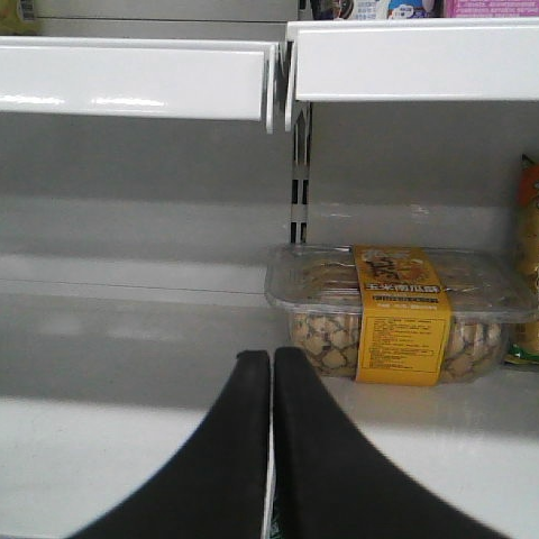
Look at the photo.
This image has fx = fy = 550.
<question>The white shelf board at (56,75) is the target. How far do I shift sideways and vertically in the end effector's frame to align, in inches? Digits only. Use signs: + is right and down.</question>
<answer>(-3.5, -2.2)</answer>
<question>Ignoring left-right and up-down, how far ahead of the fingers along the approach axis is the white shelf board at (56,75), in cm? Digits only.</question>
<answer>14.7</answer>
